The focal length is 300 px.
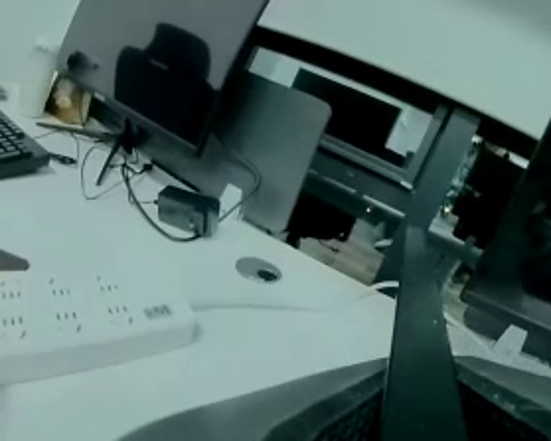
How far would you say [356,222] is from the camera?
0.83m

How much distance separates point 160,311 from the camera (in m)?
0.27

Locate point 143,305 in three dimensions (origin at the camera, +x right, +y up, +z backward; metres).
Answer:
(-0.114, -0.069, -0.265)

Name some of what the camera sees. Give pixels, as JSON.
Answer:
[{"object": "strip", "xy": [58, 315]}]

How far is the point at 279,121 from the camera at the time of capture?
498mm

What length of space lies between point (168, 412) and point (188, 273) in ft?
0.62

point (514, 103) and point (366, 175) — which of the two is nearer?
point (514, 103)

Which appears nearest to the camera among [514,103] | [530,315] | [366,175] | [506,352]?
[530,315]

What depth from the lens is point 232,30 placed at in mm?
423

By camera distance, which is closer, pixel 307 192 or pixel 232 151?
pixel 232 151

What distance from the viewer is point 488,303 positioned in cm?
26.0

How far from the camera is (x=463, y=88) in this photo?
56.7 centimetres

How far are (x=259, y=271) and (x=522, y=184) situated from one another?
0.35m

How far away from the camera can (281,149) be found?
1.644 feet

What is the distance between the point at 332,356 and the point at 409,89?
671 millimetres

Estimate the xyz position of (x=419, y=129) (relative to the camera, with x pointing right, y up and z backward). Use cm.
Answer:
(35.7, 24.4, -69.2)

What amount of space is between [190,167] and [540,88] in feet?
2.61

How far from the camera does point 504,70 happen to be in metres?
0.51
